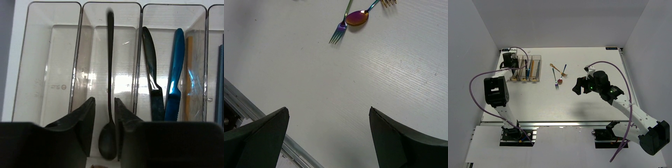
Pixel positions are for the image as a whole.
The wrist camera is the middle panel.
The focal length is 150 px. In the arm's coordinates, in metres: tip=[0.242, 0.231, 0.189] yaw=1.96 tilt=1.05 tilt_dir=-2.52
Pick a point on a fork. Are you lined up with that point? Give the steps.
Fork: at (341, 28)
Going straight down, the gripper lands at: (362, 111)
Gap right in the picture ≈ -0.045 m
Gap up in the picture ≈ 0.187 m
Picture right, in the arm's axes = (cos(yaw), sin(yaw)) = (cos(1.96), sin(1.96)) = (-0.379, 0.925)
Picture up, in the arm's axes = (-sin(yaw), cos(yaw)) = (-0.925, -0.379)
Move = gap right · picture right + gap up · picture up = -0.045 · (-0.379, 0.925) + 0.187 · (-0.925, -0.379) = (-0.156, -0.112) m
Goal = tip + move = (0.242, 0.231) + (-0.156, -0.112) = (0.086, 0.119) m
Distance to move = √((-0.156)² + (-0.112)²) = 0.192 m
Lined up (within 0.02 m)? 0.192 ≥ 0.02, so no
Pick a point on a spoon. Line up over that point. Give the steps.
Spoon: at (358, 17)
Going straight down, the gripper lands at: (362, 111)
Gap right in the picture ≈ -0.002 m
Gap up in the picture ≈ 0.195 m
Picture right, in the arm's axes = (cos(yaw), sin(yaw)) = (cos(1.96), sin(1.96)) = (-0.379, 0.925)
Picture up, in the arm's axes = (-sin(yaw), cos(yaw)) = (-0.925, -0.379)
Move = gap right · picture right + gap up · picture up = -0.002 · (-0.379, 0.925) + 0.195 · (-0.925, -0.379) = (-0.180, -0.076) m
Goal = tip + move = (0.242, 0.231) + (-0.180, -0.076) = (0.062, 0.155) m
Distance to move = √((-0.180)² + (-0.076)²) = 0.195 m
Lined up to begin with (within 0.02 m)? 0.195 ≥ 0.02, so no
